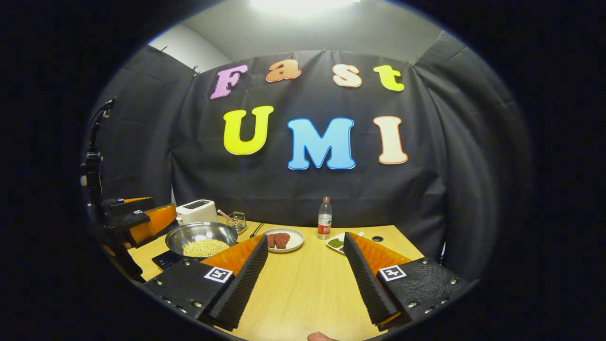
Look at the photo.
Straight-line distance, the white plate at (296,244) to the pot at (201,235): 396mm.
The vector from the spot at (359,84) to the spot at (337,268) has a length of 1077mm.
Of the white plate at (296,244) and the pot at (201,235), the shallower in depth is the pot.
The offset in depth of the spot at (325,154) relative to the spot at (296,288) is 451mm.
Looking through the camera, the spot at (384,86) is about 708mm away.
In camera coordinates, the spot at (359,84) has a depth of 747mm.
The spot at (337,268) is at a depth of 411mm.
